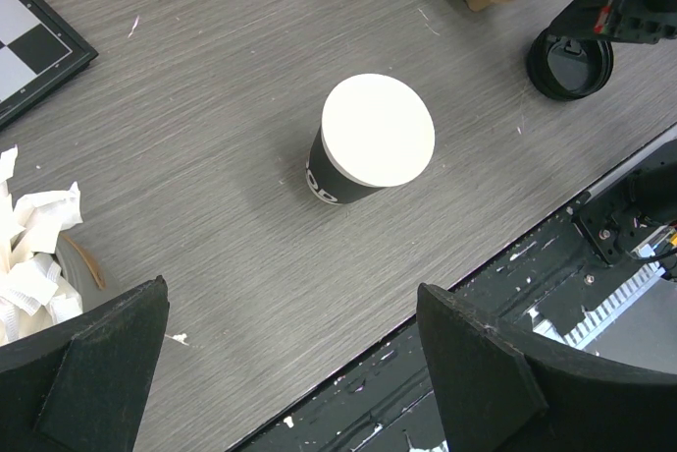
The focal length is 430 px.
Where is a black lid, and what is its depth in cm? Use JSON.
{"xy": [568, 63], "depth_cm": 48.2}
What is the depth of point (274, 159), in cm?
40.7
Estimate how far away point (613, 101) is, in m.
0.518
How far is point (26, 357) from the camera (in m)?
0.080
